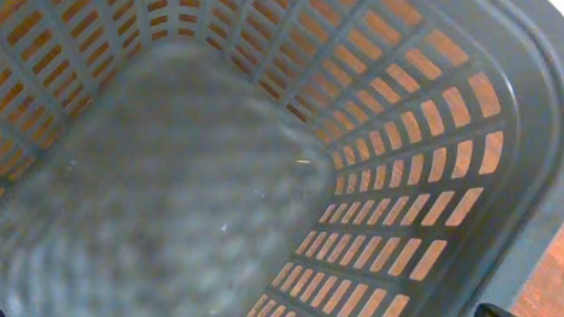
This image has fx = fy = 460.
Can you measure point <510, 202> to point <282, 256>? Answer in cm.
Approx. 24.4 cm.
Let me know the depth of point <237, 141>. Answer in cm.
Approx. 44.8 cm.
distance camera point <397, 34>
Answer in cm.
Approx. 28.7 cm.
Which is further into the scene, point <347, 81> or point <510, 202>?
Point <347, 81>.
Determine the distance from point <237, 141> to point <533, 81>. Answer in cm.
Approx. 26.8 cm.
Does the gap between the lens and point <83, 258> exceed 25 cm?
Yes.
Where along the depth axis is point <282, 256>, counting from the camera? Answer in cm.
Approx. 43.6 cm.
